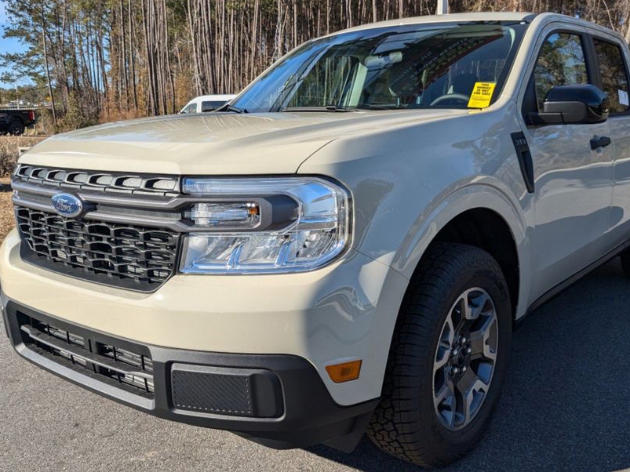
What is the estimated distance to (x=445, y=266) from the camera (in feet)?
7.76

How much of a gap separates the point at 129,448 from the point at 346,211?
1.56 metres

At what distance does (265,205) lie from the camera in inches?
77.6

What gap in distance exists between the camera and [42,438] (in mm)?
2937

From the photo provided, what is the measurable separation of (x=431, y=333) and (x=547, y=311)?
2649mm

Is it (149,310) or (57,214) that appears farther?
(57,214)

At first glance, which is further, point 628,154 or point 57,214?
point 628,154

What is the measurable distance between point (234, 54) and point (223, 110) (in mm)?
36254

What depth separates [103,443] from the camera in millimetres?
2873

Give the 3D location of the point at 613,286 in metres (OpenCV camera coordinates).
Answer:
(2.38, 0.40, 5.16)

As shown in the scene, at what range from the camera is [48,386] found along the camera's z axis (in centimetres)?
349

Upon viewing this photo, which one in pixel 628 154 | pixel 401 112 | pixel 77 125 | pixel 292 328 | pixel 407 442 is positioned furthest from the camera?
pixel 77 125

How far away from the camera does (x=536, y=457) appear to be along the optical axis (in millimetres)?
2644

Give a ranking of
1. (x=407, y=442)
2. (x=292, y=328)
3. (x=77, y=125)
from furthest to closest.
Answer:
(x=77, y=125)
(x=407, y=442)
(x=292, y=328)

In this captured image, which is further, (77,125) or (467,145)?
(77,125)

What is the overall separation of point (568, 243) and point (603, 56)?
4.98 ft

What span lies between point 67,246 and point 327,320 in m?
1.10

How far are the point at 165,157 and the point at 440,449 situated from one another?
1.45 meters

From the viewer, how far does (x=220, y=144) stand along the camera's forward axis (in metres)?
2.19

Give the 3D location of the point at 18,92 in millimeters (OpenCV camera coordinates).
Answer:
(-31882, -15479, 72094)

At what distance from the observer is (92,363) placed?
2309 mm

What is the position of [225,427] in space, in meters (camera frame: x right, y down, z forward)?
(-0.28, 0.60, 2.04)

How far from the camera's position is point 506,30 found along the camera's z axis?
3323 mm
